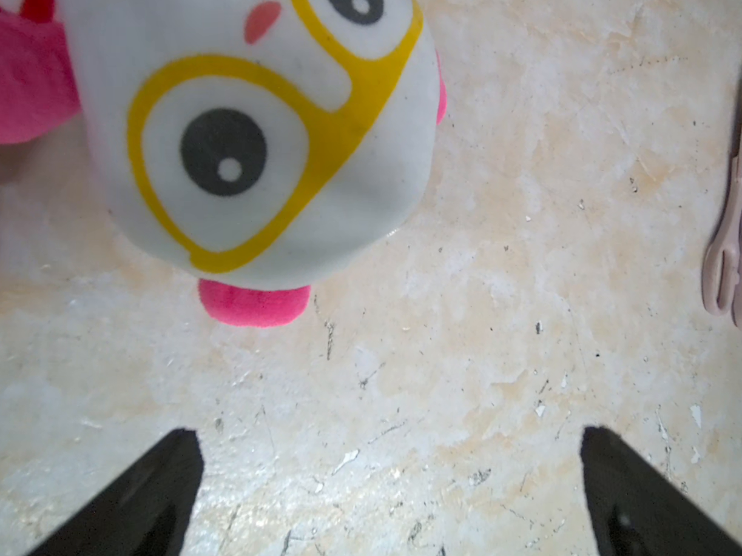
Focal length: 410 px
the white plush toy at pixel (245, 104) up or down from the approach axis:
Up
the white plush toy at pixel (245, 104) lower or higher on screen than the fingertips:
Higher
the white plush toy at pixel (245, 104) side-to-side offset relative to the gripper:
Left: 0.038 meters
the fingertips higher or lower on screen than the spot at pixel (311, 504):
Higher
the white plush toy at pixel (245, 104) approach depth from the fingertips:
0.041 meters
